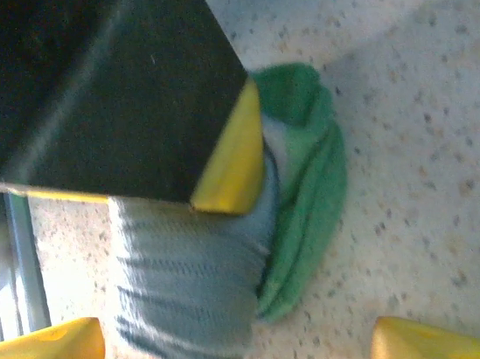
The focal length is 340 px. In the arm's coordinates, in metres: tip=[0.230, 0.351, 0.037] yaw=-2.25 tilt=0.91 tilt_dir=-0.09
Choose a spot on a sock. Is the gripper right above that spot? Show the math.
Sock: at (188, 293)
Going straight down, the gripper lands at: (287, 327)
Gap right in the picture: about -0.013 m
Gap up in the picture: about 0.011 m
Picture right, in the arm's axes = (cos(yaw), sin(yaw)) = (cos(-2.25), sin(-2.25)) = (-0.628, -0.778)
Picture up, in the arm's axes = (-sin(yaw), cos(yaw)) = (0.778, -0.628)
Move = gap right * picture right + gap up * picture up = -0.013 * (-0.628, -0.778) + 0.011 * (0.778, -0.628) = (0.017, 0.003) m
Target = tip + move = (0.230, 0.351) + (0.017, 0.003) = (0.247, 0.354) m
Length of the move = sqrt(0.017^2 + 0.003^2) = 0.017 m
Lined up (within 0.02 m)? 0.017 < 0.02, so yes
